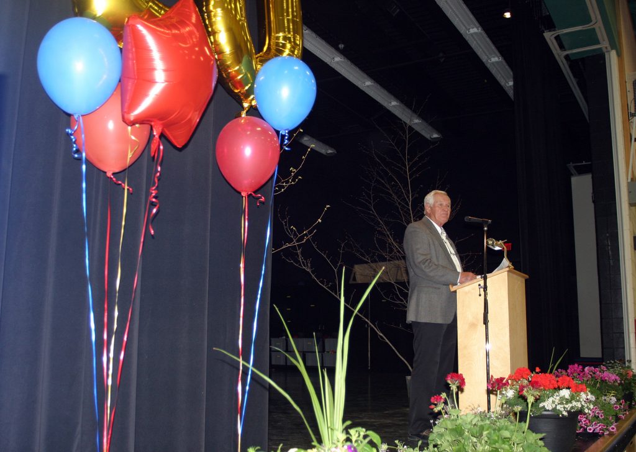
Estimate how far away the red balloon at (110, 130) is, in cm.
202.3
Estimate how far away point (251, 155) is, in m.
2.561
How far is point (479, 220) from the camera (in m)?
3.178
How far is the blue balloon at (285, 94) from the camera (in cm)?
254.1
